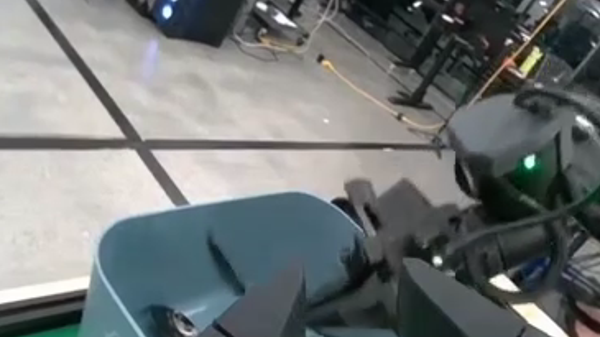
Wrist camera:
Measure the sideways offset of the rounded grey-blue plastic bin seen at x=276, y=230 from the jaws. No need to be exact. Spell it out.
four centimetres to the left
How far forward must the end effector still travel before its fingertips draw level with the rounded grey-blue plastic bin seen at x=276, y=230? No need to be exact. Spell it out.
thirty-eight centimetres
